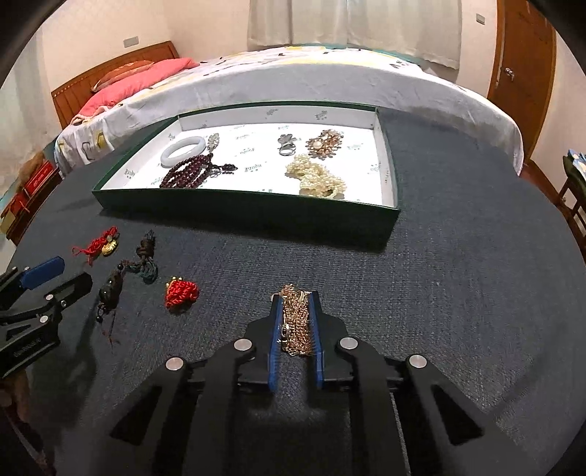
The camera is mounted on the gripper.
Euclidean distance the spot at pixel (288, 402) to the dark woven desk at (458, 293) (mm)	130
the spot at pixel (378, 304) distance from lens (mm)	128
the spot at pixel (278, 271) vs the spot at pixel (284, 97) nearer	spot at pixel (278, 271)
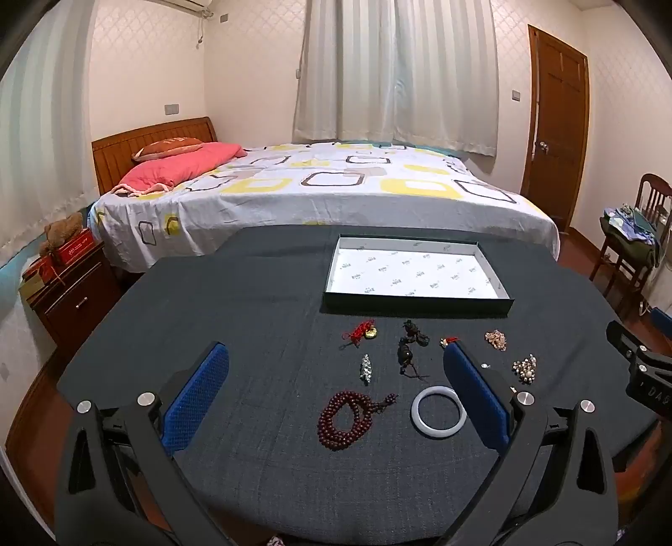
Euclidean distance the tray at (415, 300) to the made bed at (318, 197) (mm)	475
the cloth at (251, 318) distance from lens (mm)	399
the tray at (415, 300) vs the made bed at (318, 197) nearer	tray
